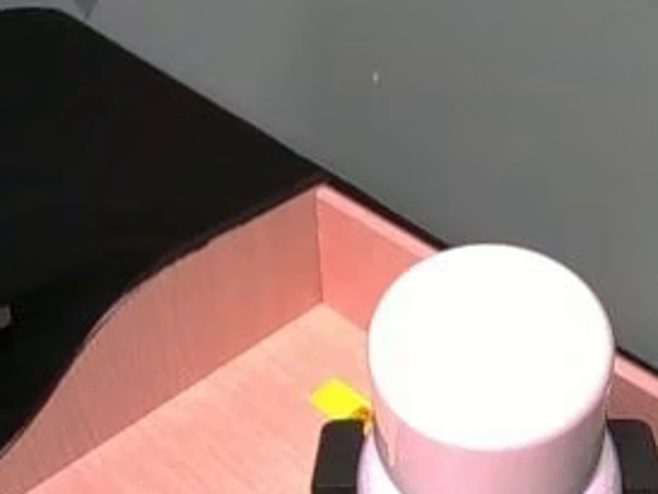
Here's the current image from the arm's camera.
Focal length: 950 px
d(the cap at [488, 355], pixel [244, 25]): 51.7 cm
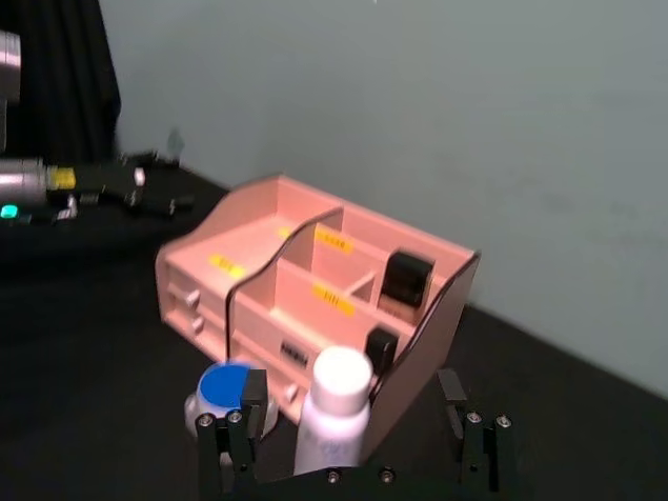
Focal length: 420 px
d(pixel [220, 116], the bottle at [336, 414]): 69.5 cm
